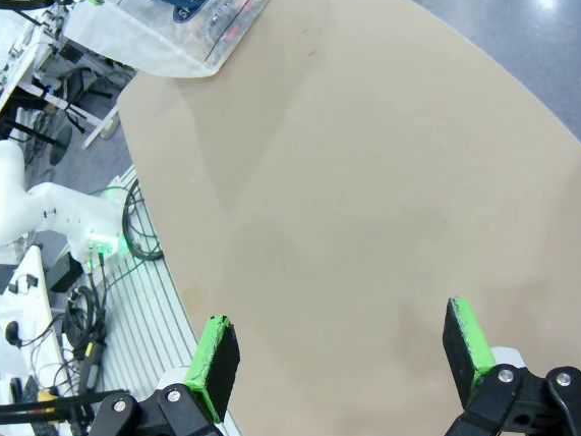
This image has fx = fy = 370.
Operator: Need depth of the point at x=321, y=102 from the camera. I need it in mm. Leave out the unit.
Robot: 545
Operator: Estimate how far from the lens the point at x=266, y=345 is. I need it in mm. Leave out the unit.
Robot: 492
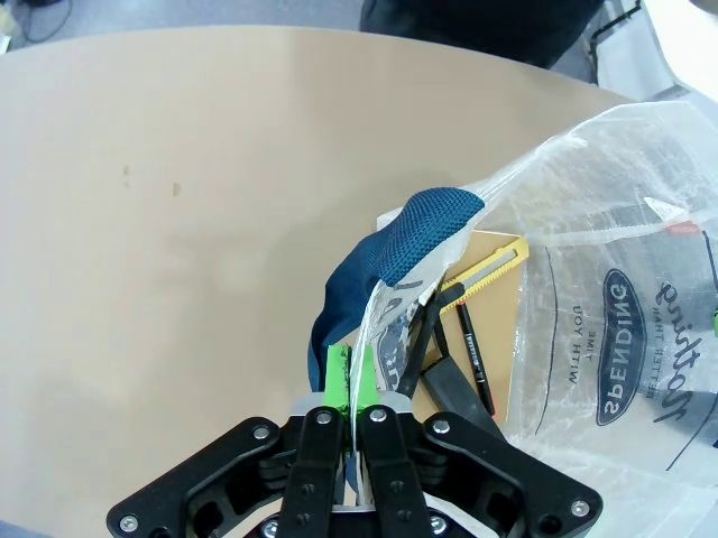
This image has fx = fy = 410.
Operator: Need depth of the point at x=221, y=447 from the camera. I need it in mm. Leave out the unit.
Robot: 95
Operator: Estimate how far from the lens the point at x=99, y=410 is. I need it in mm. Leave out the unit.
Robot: 339
